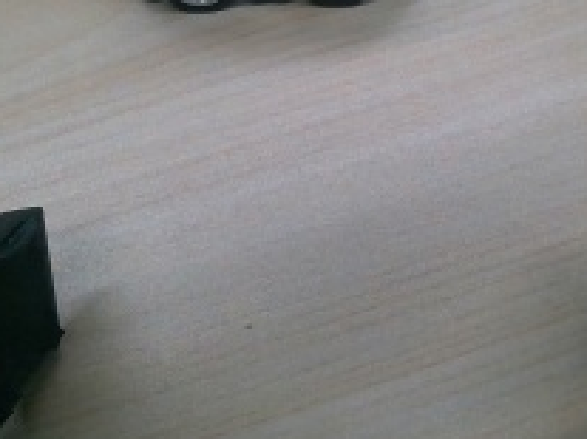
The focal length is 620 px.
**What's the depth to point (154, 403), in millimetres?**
Looks like 93mm.

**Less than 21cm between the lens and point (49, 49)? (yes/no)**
Yes.

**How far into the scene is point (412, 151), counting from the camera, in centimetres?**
About 11.2cm.

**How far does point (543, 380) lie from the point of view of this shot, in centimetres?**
Somewhere near 9.4cm.

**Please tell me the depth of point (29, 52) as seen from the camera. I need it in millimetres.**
Roughly 122mm.

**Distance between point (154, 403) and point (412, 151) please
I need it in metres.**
It's about 0.061m.

